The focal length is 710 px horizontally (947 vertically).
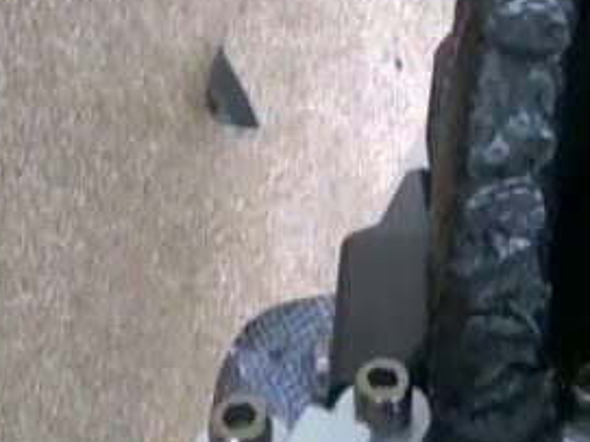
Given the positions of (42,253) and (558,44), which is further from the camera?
(42,253)

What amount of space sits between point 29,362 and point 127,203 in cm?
8.3

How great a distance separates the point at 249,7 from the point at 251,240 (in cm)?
11.8

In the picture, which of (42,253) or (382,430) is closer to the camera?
(382,430)

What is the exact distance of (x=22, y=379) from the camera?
36.1cm

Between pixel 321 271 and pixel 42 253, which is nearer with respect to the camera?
pixel 42 253

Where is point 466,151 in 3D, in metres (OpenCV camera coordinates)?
(0.024, -0.007, 0.094)

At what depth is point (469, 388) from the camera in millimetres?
89

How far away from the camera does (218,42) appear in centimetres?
46.3

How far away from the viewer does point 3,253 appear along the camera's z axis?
359 millimetres

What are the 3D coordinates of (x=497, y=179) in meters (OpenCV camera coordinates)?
(0.027, -0.004, 0.092)

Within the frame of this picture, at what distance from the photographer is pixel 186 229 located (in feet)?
1.426

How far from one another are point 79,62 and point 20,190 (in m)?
0.063

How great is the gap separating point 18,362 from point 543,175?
0.320 m

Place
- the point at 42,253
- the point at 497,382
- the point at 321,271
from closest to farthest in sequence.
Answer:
the point at 497,382, the point at 42,253, the point at 321,271

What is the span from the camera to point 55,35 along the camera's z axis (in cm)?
38.6

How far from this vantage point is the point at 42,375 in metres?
0.368

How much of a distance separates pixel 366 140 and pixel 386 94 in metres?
0.043

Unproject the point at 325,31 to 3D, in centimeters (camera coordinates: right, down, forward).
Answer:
(2.5, -10.8, 53.8)

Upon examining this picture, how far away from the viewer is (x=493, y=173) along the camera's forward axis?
0.093 meters

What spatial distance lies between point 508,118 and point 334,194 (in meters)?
0.439

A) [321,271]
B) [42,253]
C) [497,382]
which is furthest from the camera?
[321,271]

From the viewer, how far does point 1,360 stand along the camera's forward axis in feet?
1.162
